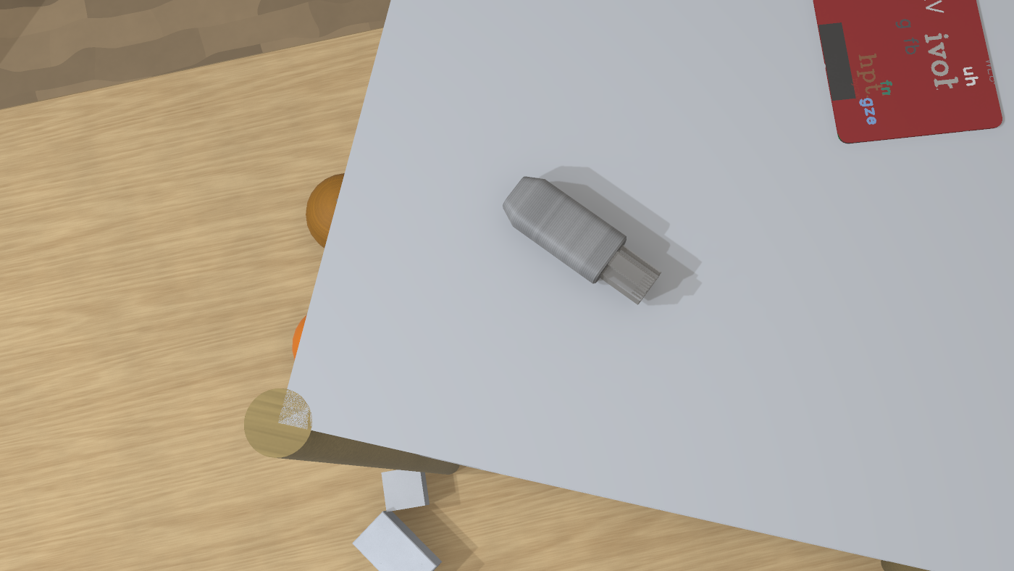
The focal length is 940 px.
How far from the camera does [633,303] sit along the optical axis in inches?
11.86

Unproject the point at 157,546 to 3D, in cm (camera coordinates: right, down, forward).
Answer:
(-31.3, 23.4, 84.0)

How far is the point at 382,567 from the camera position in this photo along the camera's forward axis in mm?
785

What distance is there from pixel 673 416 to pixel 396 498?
21.81 inches

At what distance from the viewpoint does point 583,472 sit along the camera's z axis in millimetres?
291

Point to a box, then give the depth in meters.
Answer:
(395, 546), 0.788 meters

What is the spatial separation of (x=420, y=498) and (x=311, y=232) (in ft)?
0.84

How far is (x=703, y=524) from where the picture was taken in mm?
827

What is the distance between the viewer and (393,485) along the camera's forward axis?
0.81 m

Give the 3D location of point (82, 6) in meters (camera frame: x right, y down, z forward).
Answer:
(-0.752, -0.494, 1.664)

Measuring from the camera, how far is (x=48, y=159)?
0.92m

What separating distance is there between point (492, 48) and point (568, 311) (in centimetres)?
9.5

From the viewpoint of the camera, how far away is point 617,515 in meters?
0.83

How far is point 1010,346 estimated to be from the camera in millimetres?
294

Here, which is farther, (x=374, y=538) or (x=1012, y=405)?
(x=374, y=538)

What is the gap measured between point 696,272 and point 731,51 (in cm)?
7.8

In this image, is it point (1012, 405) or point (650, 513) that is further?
point (650, 513)

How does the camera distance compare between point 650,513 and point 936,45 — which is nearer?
point 936,45
